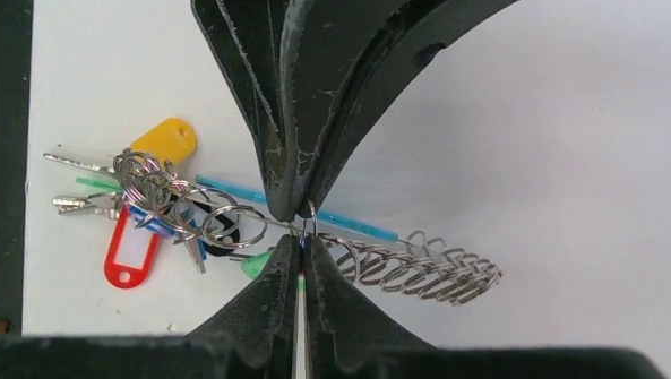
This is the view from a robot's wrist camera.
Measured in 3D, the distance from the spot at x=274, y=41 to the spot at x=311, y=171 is 3.7 cm.
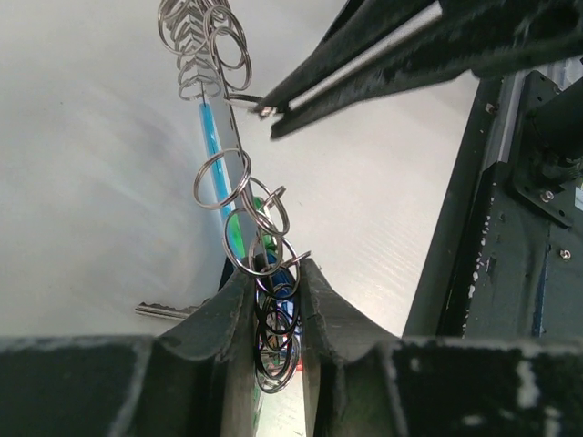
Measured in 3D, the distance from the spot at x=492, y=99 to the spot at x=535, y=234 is 17.2 cm.
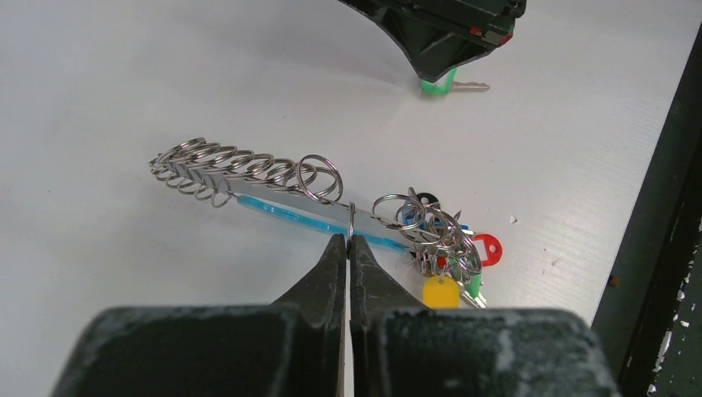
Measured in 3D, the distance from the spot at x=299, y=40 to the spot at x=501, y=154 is 19.0 cm.
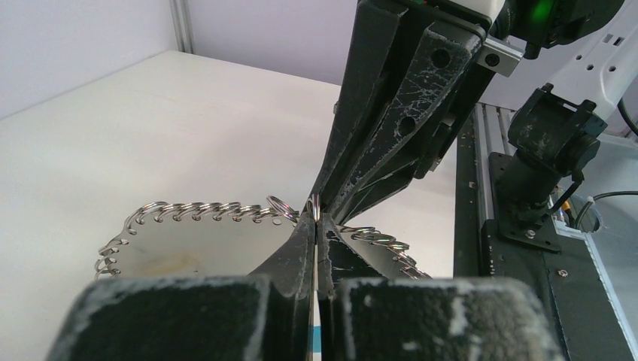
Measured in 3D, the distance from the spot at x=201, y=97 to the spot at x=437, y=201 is 46.7 cm.
